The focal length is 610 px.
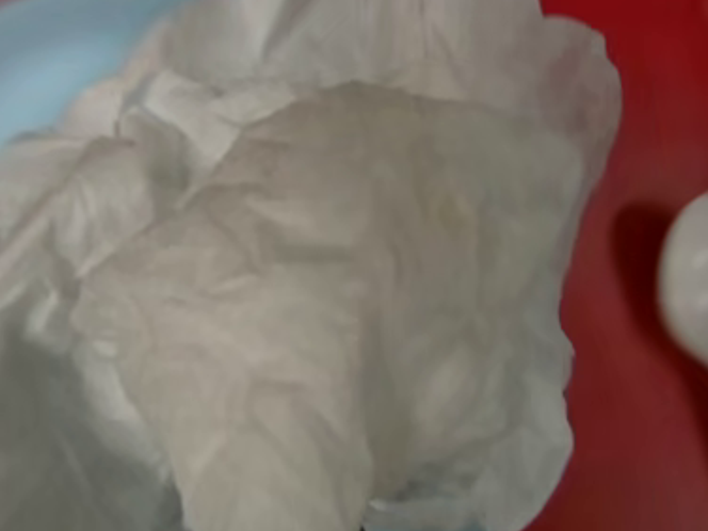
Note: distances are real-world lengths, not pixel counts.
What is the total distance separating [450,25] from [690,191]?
120mm

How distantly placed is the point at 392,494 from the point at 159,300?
0.153 feet

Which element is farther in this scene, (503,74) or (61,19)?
(61,19)

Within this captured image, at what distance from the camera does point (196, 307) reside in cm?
8.7

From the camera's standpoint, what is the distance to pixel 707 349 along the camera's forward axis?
0.609 ft

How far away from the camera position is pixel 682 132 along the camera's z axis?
186mm

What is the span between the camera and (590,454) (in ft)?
0.598

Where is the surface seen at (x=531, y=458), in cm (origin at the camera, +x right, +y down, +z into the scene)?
(3.0, 3.3, 10.6)

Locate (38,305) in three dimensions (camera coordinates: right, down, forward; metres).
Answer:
(-0.049, 0.006, 0.091)

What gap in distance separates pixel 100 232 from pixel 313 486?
2.11 inches

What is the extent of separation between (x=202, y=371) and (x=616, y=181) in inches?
5.56

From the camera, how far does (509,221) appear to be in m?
0.099

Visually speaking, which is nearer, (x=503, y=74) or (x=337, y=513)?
(x=337, y=513)

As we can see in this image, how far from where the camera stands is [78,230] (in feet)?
0.307

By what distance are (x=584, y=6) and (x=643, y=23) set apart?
18mm

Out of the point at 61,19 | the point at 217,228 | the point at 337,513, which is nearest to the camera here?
the point at 337,513

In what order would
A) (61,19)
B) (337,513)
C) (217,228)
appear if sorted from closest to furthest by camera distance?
(337,513), (217,228), (61,19)

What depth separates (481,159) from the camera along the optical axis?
98mm

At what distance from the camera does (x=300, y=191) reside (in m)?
0.091

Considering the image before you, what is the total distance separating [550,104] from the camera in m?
0.101

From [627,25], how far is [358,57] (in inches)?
4.39

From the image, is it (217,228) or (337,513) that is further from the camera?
(217,228)

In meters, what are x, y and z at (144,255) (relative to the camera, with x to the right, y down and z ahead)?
(-0.032, -0.002, 0.089)
